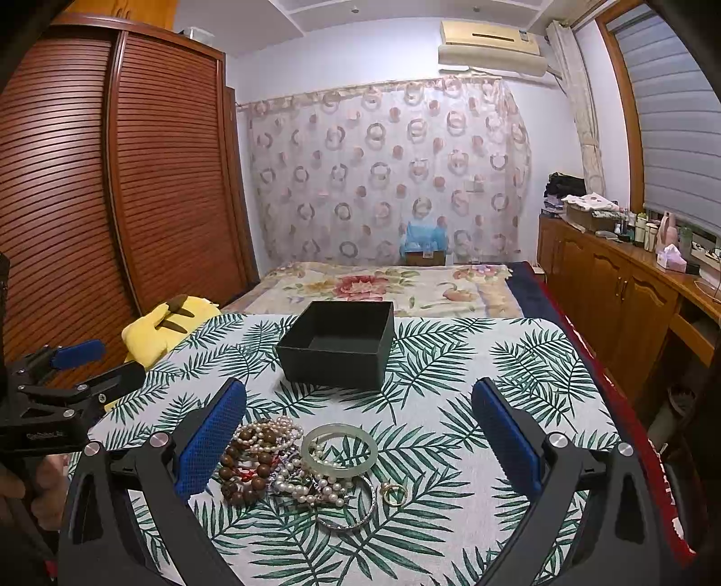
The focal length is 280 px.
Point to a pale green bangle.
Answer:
(339, 450)

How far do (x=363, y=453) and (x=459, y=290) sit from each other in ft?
3.617

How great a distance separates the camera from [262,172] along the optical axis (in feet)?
6.931

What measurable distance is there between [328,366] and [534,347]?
29.4 centimetres

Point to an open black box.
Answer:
[336,345]

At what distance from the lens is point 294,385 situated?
0.344 m

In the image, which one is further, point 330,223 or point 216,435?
point 330,223

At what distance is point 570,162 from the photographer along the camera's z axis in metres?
1.544

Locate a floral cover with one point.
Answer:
(388, 284)

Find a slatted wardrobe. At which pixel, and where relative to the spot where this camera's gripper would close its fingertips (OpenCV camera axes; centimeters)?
(135, 180), offset (-81.3, -48.4, 55.9)

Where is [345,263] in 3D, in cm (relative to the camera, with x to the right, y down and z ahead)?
(-11.4, -34.1, 234.7)

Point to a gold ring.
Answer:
(394,492)

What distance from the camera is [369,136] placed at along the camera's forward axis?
6.149 ft

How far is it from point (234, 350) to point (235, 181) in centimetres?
122.8

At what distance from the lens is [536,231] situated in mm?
1908

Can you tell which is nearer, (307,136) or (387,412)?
(387,412)

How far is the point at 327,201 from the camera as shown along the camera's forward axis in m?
2.148

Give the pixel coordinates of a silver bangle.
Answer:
(361, 514)

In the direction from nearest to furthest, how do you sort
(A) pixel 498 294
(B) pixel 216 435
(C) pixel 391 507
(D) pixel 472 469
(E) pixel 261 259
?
(B) pixel 216 435
(C) pixel 391 507
(D) pixel 472 469
(A) pixel 498 294
(E) pixel 261 259

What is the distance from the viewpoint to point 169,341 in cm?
63.4

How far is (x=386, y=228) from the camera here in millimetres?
2173

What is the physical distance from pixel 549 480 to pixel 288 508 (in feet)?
0.732

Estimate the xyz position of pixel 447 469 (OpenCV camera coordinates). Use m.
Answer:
(0.080, 0.151, 0.212)
